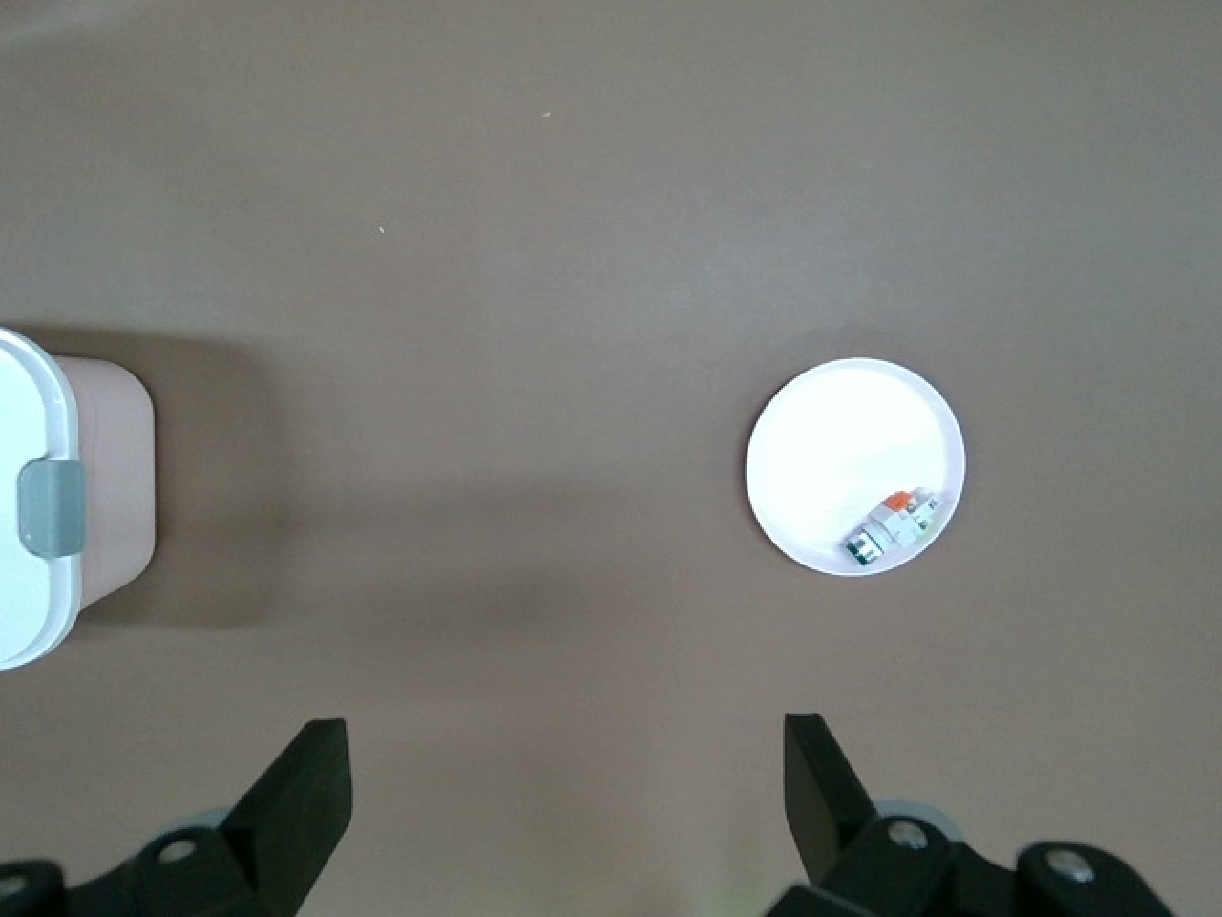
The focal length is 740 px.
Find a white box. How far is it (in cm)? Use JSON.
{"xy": [23, 409], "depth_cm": 48.0}
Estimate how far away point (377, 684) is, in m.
0.666
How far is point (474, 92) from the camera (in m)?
0.605
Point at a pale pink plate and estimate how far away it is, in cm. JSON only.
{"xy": [821, 449], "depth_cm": 63.1}
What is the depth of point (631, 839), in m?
0.681
